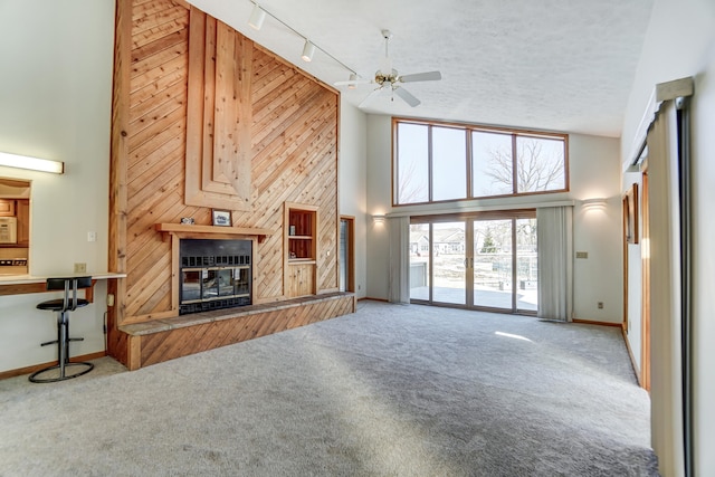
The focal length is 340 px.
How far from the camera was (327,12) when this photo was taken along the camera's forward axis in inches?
163

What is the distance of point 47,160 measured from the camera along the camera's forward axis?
3.61 meters

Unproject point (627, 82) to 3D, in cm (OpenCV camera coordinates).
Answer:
(310, -180, 393)

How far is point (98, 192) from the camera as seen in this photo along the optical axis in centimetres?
400

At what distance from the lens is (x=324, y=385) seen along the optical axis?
3.23m

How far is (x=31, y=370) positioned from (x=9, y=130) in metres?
2.44

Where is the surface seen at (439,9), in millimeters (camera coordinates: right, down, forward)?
(825, -2302, 3439)

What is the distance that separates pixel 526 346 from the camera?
4500mm

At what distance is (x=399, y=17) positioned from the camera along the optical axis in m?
3.81

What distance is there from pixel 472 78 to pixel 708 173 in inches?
146

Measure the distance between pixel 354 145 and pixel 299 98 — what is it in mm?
2093

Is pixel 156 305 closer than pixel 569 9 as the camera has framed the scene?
No

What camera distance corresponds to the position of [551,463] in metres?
2.07

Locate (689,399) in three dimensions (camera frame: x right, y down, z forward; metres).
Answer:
(1.64, 0.79, 1.68)

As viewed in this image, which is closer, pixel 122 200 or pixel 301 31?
pixel 122 200

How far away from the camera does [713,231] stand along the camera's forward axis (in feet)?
4.68

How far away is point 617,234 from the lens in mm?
5625

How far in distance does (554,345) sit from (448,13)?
13.8 ft

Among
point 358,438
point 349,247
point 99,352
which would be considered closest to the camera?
point 358,438

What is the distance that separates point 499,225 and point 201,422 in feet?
19.8

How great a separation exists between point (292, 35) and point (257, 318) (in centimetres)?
416

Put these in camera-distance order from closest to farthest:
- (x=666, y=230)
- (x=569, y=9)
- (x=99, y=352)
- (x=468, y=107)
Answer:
1. (x=666, y=230)
2. (x=569, y=9)
3. (x=99, y=352)
4. (x=468, y=107)

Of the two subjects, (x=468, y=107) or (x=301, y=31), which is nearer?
(x=301, y=31)
